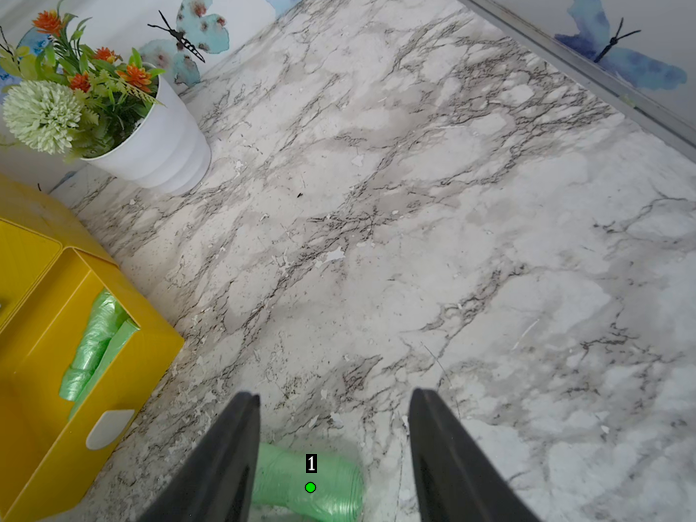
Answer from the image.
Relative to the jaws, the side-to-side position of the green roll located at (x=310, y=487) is 12 millimetres left.
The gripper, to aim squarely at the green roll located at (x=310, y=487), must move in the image down.
